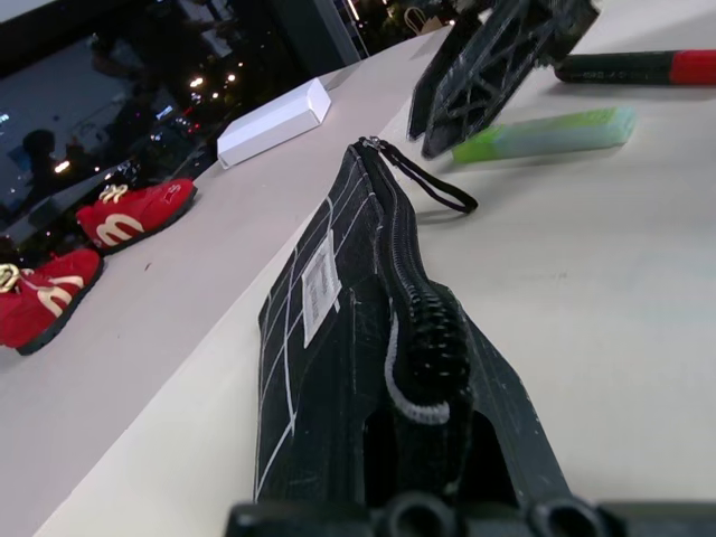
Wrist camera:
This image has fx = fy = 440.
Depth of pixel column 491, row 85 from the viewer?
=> about 19.7 centimetres
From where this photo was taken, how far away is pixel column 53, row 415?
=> about 32.3 centimetres
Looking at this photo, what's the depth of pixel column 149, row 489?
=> about 21.3 centimetres
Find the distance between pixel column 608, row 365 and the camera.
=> about 15.1 centimetres
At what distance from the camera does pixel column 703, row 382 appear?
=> about 13.3 centimetres
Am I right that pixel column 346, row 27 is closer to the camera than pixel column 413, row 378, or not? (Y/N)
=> N
